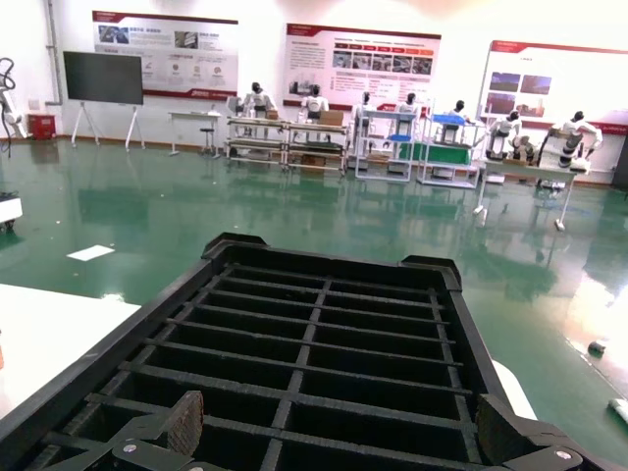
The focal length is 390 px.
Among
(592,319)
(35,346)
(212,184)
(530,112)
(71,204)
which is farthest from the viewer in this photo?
(530,112)

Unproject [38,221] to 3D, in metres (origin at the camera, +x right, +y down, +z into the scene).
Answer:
(-2.304, -0.140, 3.162)

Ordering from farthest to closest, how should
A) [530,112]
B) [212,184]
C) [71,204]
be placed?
[530,112], [212,184], [71,204]

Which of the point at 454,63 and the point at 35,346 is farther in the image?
the point at 454,63

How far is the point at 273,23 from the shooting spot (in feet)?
19.860

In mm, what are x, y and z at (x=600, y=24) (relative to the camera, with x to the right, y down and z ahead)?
(4030, -3039, 5403)

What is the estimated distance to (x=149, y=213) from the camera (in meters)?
3.591

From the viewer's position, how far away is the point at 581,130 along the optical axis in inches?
165.79

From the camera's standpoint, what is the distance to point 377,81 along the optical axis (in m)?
6.122

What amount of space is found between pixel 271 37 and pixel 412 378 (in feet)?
21.960

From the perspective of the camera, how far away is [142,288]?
7.446ft

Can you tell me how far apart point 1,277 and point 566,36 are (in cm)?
712.1

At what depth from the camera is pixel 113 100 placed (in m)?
6.291

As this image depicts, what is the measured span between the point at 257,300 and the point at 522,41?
6.744m

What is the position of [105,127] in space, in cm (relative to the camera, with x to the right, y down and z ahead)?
(-365.3, -192.6, 661.6)

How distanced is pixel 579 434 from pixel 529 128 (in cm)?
544.5

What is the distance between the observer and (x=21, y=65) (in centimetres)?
585.9

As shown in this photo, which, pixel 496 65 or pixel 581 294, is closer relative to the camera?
pixel 581 294

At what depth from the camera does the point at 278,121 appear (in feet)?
19.371

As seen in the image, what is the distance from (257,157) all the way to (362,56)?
2305 millimetres

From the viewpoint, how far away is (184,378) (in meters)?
0.322

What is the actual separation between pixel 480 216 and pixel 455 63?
279.9 cm

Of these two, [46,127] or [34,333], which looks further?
[46,127]
